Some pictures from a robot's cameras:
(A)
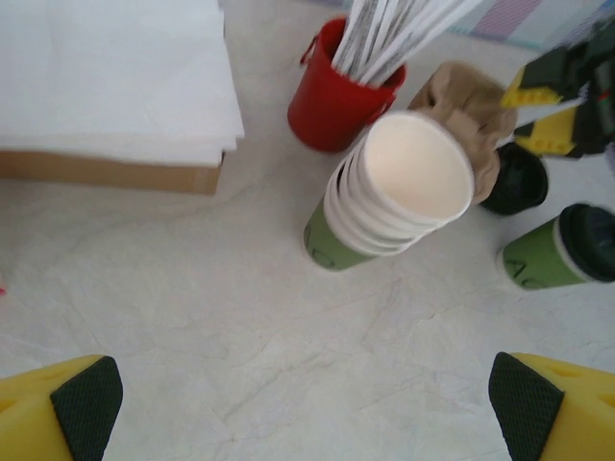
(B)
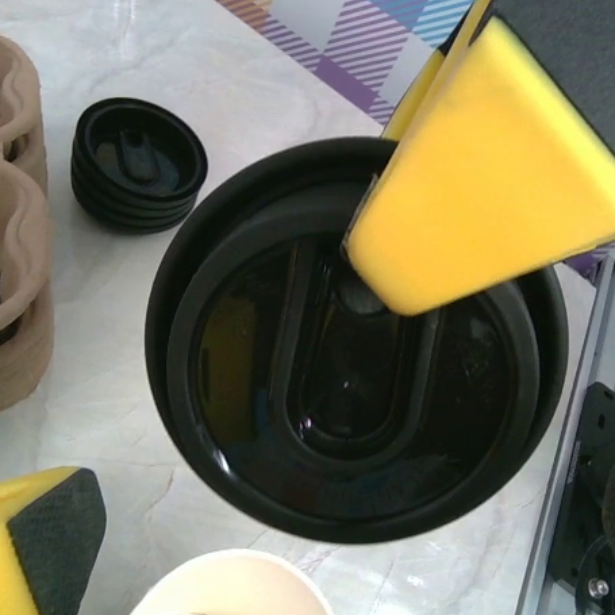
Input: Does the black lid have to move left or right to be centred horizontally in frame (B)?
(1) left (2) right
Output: (2) right
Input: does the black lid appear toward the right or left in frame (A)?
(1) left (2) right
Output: (2) right
